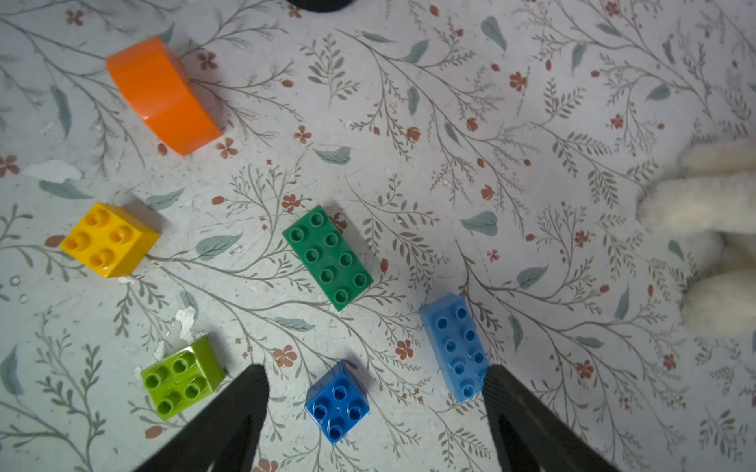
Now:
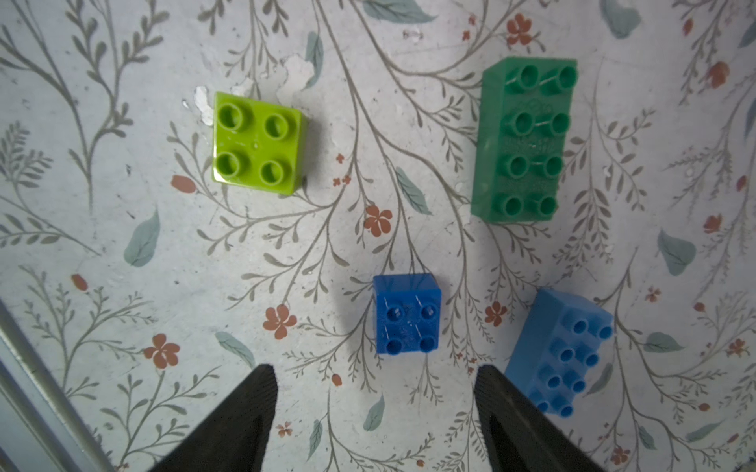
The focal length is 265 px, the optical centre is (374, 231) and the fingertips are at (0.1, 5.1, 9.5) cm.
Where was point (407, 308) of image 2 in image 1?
[327, 400]
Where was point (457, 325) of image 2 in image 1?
[386, 377]
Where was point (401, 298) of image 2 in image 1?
[320, 397]
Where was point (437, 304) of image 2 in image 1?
[345, 382]
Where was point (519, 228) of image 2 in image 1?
[375, 289]
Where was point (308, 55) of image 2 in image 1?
[185, 304]
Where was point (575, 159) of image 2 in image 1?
[374, 230]
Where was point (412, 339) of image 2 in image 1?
[347, 417]
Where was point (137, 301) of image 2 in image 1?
out of view
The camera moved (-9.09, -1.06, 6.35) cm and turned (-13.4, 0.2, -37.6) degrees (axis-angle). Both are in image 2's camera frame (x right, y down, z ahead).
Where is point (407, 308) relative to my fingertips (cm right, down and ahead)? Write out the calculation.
In image 1: (327, 400)
Lens distortion: small
Corrected for the turn = (327, 400) rotated by (13.4, -0.2, 37.6) degrees = (264, 271)
Shift in x = 264 − 407 = -143 px
Pixels from centre = 264 − 374 = -110 px
Depth = (focal length × move right − pixels from centre × move ahead) ÷ shift = (265 × (-9.09) − (-110) × 6.35) ÷ (-143) = (-2408.85 − (-698.5)) ÷ (-143) = -1710.35 ÷ (-143) = 12.0 cm
Right of the camera ≈ 1.5 cm
Down from the camera ≈ 3.3 cm
Offset = (right, down, depth) − fingertips = (1.5, 3.3, 12.0) − (0.1, 5.1, 9.5) = (1.4, -1.8, 2.5) cm
Would closing now pinch that exact spot? no
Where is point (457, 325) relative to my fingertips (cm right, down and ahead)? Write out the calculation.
In image 1: (386, 377)
Lens distortion: small
Corrected for the turn = (386, 377) rotated by (13.4, -0.2, 37.6) degrees = (319, 287)
Shift in x = 319 − 457 = -138 px
Pixels from centre = 319 − 374 = -55 px
Depth = (focal length × move right − pixels from centre × move ahead) ÷ shift = (265 × (-9.09) − (-55) × 6.35) ÷ (-138) = (-2408.85 − (-349.25)) ÷ (-138) = -2059.6 ÷ (-138) = 14.9 cm
Right of the camera ≈ 4.6 cm
Down from the camera ≈ 5.0 cm
Offset = (right, down, depth) − fingertips = (4.6, 5.0, 14.9) − (0.1, 5.1, 9.5) = (4.5, -0.1, 5.4) cm
Would closing now pinch that exact spot? no
